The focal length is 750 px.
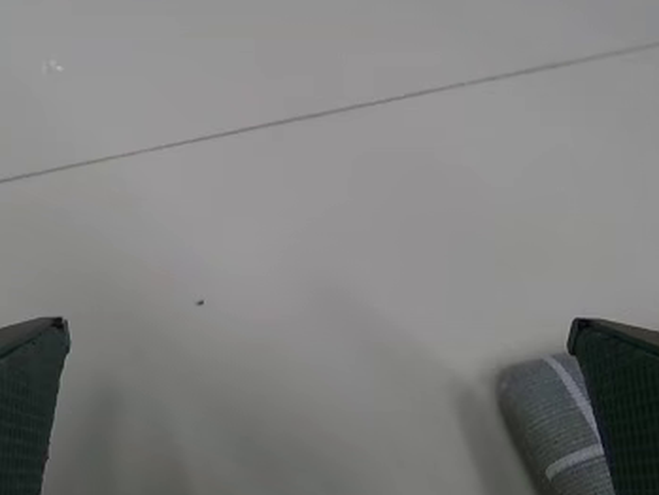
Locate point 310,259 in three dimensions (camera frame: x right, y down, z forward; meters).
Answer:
(-0.005, 0.003, 0.180)

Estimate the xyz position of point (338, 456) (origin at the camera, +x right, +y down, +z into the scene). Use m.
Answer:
(0.002, 0.040, 0.143)

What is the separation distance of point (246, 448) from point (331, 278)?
51 millimetres

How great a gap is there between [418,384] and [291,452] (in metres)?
0.032

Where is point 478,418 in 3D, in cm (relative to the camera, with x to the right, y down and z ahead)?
(3.0, 3.5, 15.4)

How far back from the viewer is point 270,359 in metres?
0.157

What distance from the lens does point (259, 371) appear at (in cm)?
15.4

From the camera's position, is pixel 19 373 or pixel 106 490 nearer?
pixel 19 373

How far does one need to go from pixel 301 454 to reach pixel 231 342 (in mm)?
30

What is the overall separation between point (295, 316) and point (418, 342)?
28mm

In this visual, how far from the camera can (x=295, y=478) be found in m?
0.137

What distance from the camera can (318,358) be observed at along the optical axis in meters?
0.159

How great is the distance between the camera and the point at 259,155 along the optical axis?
0.687 ft

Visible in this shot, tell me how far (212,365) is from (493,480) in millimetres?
60

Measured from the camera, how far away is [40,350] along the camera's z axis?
0.089m

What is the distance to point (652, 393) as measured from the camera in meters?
0.086

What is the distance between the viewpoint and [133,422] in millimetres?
140

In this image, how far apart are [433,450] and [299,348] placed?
0.114ft

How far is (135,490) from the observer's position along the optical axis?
0.130 m
